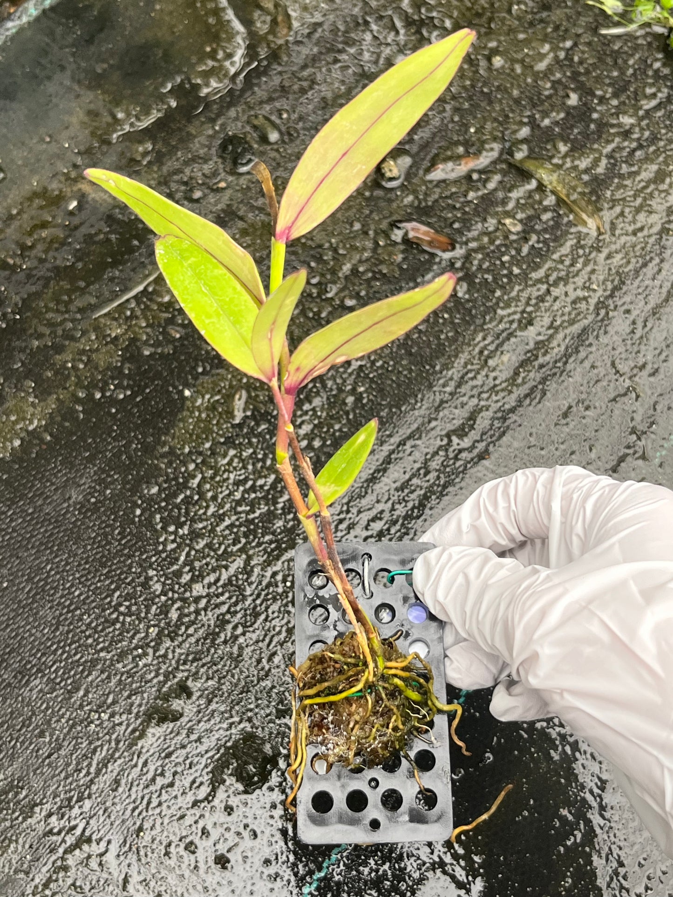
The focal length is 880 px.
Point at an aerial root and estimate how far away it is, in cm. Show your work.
Pixel: (482, 815)
Endpoints: (451, 841), (513, 786)
Size in the image = sqrt((513 - 451)**2 + (841 - 786)**2) = 83 px
Actual size ~ 4.1 cm
Depth = focal length * actual size / size in the image = 880 * 4.1 / 83 = 43.5 cm
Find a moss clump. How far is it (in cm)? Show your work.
Pixel: (362, 706)
Endpoints: (292, 725), (431, 686)
Size in the image = sqrt((431 - 292)**2 + (725 - 686)**2) = 144 px
Actual size ~ 6.3 cm
Depth = focal length * actual size / size in the image = 880 * 6.3 / 144 = 38.5 cm
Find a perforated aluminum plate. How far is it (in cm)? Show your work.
Pixel: (375, 786)
Endpoints: (364, 544), (383, 840)
Size in the image = sqrt((383 - 364)**2 + (840 - 544)**2) = 297 px
Actual size ~ 13.6 cm
Depth = focal length * actual size / size in the image = 880 * 13.6 / 297 = 40.3 cm
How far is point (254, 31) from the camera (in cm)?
57.6
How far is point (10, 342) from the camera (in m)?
0.519
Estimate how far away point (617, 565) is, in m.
0.349
